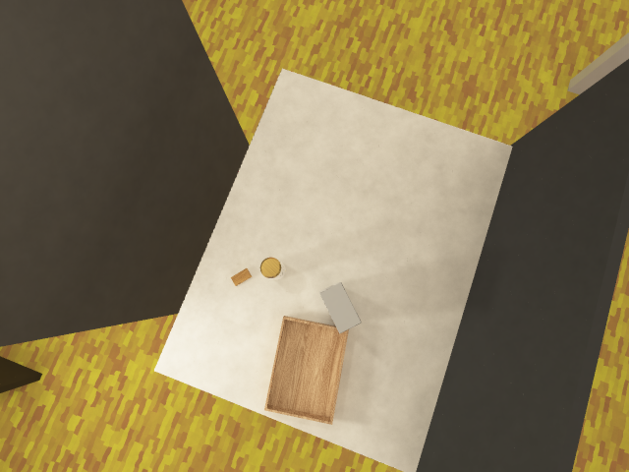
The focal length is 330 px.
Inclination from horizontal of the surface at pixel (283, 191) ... 0°
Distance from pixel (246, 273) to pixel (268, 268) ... 0.146 metres
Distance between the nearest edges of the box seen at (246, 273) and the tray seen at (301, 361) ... 0.144 metres
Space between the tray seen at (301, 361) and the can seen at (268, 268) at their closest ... 0.103 metres
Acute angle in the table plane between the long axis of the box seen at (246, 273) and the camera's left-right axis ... 31°
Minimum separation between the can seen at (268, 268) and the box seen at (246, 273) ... 0.046 metres
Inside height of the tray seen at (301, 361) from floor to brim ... 0.031 metres
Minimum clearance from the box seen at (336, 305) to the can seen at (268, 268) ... 0.109 metres
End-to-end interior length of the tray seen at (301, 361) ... 0.231 metres
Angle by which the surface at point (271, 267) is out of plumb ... 90°
